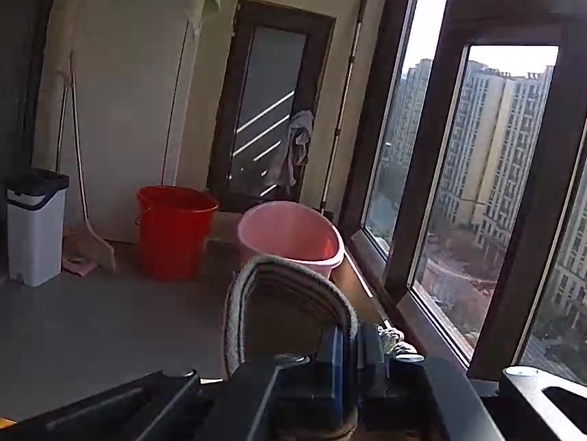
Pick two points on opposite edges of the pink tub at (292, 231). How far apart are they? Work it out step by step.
Real span ≈ 41.8 cm
Opposite edges: (237, 228), (343, 245)
Span in pixels = √((343 - 237)² + (245 - 228)²) = 107 px
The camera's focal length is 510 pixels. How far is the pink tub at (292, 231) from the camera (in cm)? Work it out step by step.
Depth = focal length · real span / span in pixels = 510 · 41.8 / 107 = 199.2 cm
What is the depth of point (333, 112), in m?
2.293
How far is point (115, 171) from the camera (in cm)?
206.3
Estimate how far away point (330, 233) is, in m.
2.073
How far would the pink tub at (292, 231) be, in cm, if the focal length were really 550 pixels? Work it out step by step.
Depth = focal length · real span / span in pixels = 550 · 41.8 / 107 = 214.9 cm
